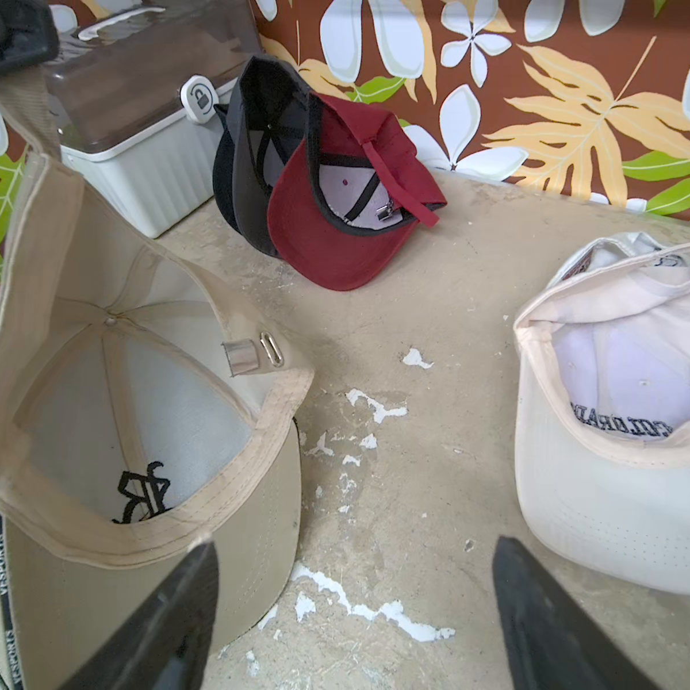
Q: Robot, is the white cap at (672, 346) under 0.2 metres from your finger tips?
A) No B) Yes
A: A)
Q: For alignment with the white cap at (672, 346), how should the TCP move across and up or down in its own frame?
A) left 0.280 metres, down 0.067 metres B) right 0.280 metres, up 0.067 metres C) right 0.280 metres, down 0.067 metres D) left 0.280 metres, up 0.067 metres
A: C)
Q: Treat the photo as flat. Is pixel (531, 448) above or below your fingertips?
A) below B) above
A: B)
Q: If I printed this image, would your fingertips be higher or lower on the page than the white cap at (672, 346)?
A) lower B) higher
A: A)
